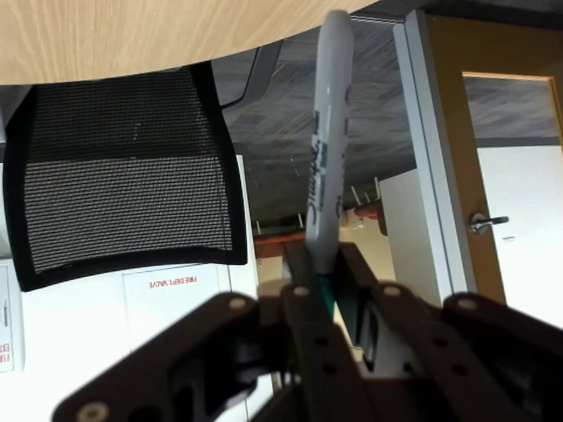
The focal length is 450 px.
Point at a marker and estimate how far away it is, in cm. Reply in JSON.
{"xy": [335, 39], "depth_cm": 14.0}
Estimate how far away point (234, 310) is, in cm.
11.6
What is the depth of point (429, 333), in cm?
10.1
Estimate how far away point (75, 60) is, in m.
0.459
